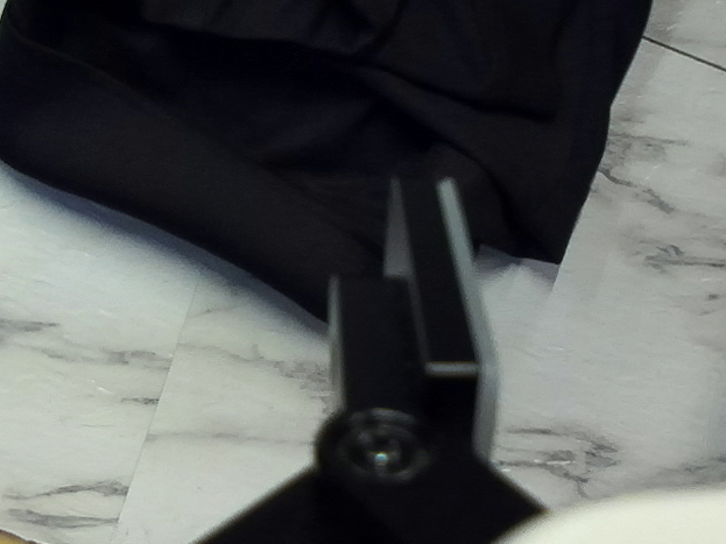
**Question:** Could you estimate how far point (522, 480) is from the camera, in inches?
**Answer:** 21.5 in

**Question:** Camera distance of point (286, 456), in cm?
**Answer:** 50.8 cm

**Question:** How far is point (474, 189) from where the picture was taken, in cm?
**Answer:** 48.4 cm

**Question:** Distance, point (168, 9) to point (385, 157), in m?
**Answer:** 0.104 m

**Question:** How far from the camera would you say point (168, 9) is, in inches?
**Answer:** 17.2 in

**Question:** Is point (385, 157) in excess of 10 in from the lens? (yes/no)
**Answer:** yes

